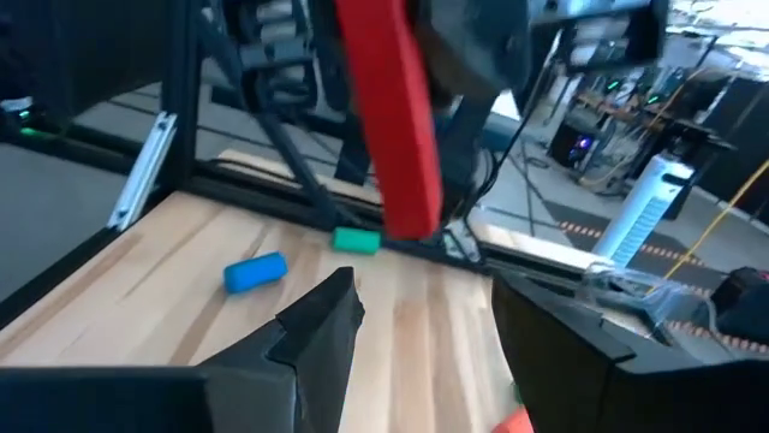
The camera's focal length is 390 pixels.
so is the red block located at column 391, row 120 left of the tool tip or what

Yep

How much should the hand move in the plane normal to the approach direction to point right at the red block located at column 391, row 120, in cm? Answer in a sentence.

The gripper should go 1 cm to the left and 4 cm up.

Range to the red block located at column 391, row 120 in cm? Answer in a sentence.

The camera sees the red block located at column 391, row 120 at a depth of 10 cm.

